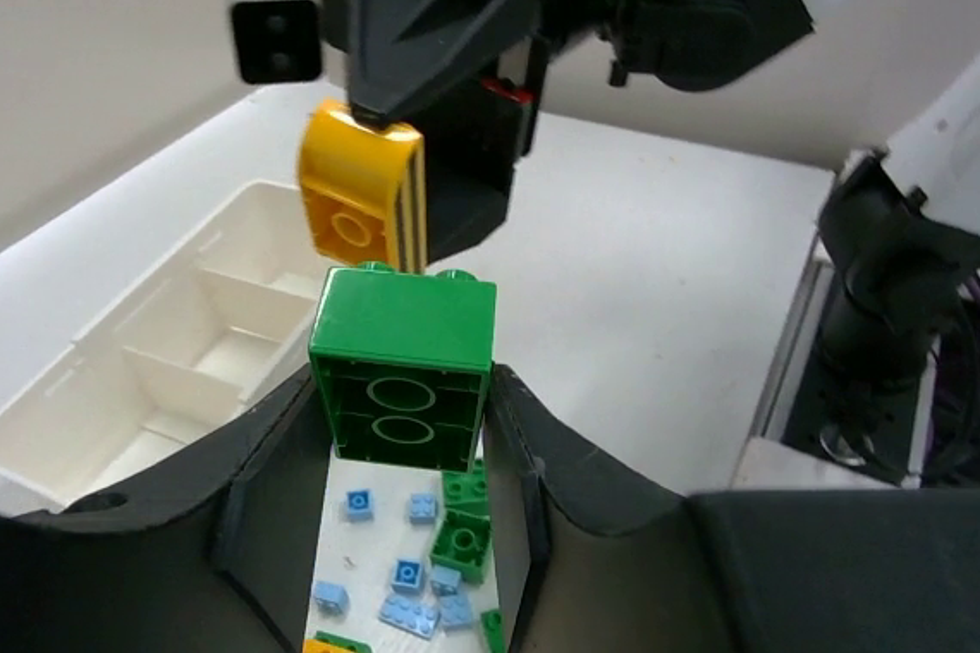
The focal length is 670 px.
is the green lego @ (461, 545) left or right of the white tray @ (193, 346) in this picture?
right

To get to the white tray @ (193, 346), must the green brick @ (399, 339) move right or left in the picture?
left

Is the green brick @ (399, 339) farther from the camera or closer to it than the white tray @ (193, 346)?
closer

